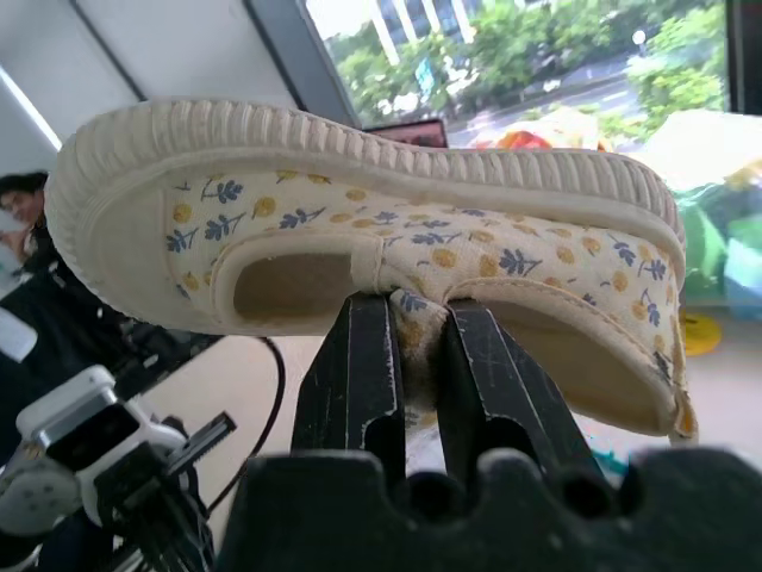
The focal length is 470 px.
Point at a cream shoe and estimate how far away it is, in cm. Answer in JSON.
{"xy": [356, 225], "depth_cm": 11.1}
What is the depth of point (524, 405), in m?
0.065
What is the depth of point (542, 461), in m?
0.064
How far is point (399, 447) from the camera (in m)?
0.065
